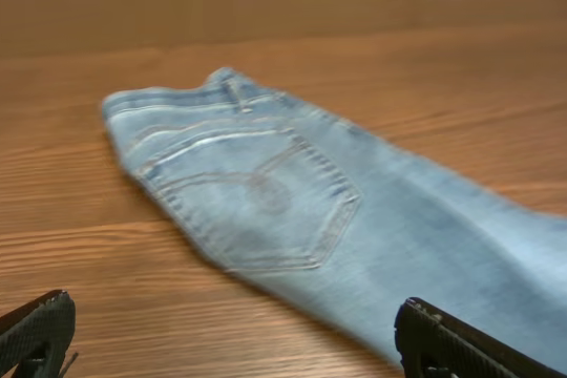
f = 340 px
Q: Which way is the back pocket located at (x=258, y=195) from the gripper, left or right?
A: right
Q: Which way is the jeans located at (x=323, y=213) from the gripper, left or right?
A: right
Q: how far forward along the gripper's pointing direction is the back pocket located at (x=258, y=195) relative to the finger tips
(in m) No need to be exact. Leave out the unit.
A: 0.14
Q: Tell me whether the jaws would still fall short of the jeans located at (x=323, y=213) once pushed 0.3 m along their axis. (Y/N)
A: N
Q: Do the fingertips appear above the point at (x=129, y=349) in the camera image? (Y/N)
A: Y
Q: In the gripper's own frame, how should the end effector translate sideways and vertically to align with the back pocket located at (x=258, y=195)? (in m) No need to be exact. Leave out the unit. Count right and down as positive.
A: [0.02, 0.04]
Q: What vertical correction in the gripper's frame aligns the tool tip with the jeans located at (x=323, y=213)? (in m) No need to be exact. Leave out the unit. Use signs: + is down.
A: 0.04
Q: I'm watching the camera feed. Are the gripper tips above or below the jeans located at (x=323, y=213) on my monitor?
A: below
